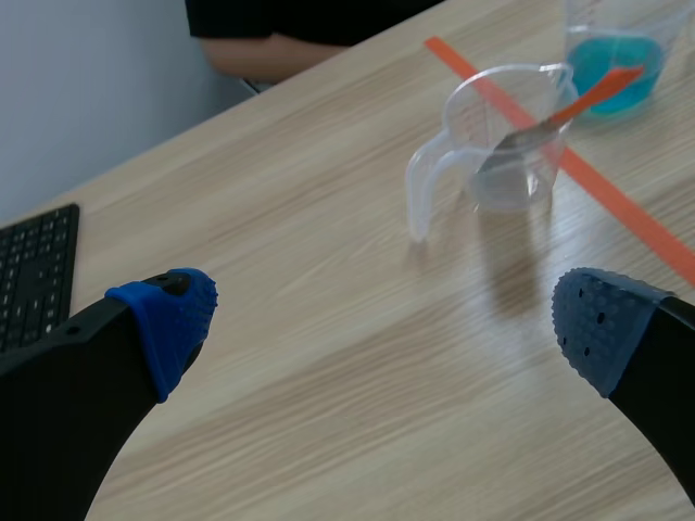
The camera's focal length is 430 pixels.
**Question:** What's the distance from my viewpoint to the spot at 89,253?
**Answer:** around 0.491 m

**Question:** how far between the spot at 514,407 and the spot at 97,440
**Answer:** around 0.268 m

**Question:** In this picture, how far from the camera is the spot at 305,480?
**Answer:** around 0.297 m

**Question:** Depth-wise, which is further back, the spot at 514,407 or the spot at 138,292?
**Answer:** the spot at 514,407

